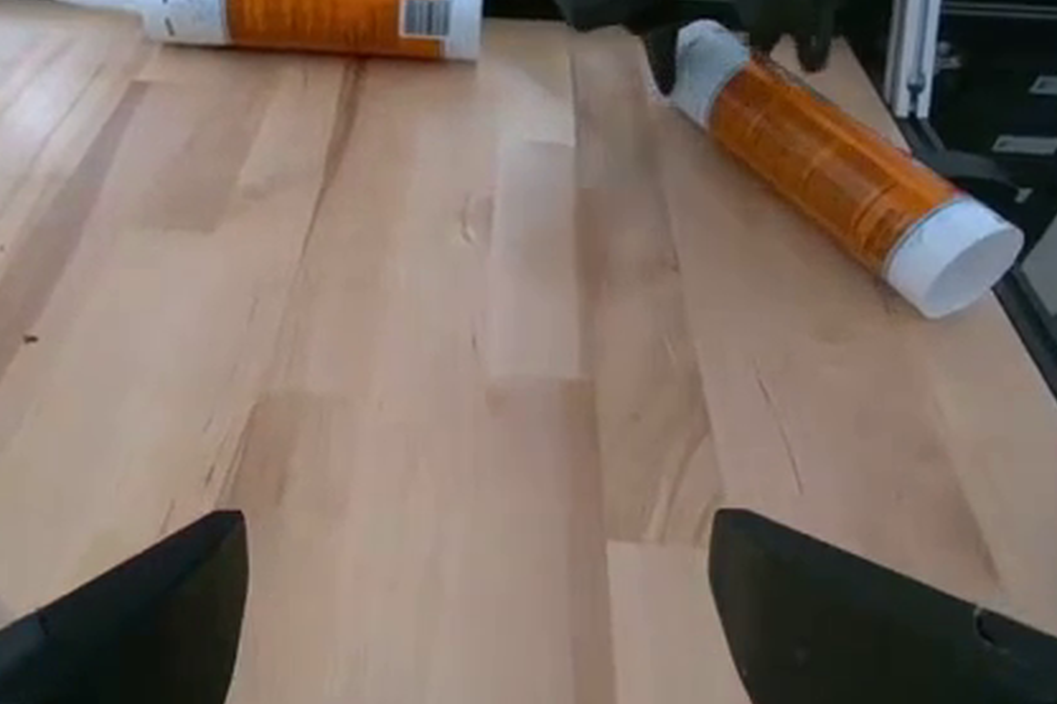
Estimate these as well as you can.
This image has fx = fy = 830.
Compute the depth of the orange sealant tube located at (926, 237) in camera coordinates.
35.6 cm
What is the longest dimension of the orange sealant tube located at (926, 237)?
20.3 cm
